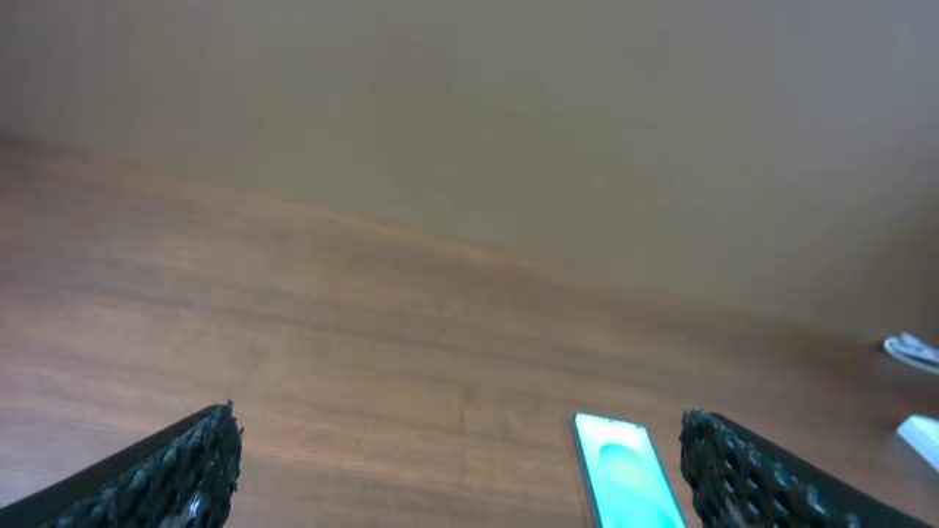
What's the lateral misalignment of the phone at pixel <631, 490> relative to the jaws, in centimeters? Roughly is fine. 12 centimeters right
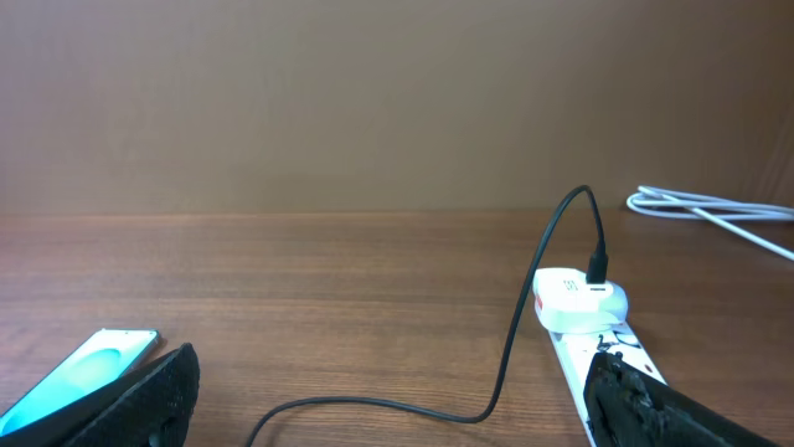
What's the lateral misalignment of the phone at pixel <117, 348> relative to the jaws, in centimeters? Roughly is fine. 26 centimeters left
